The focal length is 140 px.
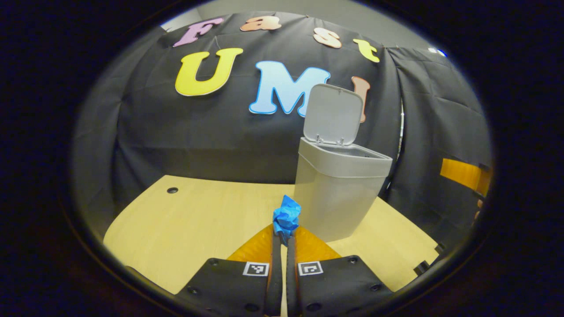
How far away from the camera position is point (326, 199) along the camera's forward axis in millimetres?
272

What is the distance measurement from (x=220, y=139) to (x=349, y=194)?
594mm

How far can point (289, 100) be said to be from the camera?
2.045 ft

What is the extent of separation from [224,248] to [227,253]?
0.021m

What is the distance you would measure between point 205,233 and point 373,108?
113.9cm

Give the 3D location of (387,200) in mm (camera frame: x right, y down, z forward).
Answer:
(767, 314, 757)

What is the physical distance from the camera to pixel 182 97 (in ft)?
1.648

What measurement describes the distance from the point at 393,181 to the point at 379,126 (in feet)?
1.481

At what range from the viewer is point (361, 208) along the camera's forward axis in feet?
0.992

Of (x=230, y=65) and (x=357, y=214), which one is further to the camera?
(x=230, y=65)

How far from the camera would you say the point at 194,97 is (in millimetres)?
520

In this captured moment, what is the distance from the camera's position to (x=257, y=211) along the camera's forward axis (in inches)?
18.95

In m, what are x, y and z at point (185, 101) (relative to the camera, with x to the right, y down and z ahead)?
(-0.463, -0.342, 0.513)

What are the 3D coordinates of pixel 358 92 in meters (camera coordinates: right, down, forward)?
(0.478, -0.481, 0.660)

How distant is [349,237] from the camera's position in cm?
35.6

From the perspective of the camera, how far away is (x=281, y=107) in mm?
631

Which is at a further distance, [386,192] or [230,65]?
[386,192]

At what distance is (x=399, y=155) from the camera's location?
739 mm

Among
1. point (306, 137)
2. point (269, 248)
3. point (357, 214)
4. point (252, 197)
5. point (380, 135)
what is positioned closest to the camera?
point (269, 248)

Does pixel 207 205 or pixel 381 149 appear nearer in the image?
pixel 207 205

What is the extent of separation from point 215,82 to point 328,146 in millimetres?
602

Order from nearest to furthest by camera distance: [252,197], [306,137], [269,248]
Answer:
[269,248] → [306,137] → [252,197]

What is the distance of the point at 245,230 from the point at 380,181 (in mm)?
408
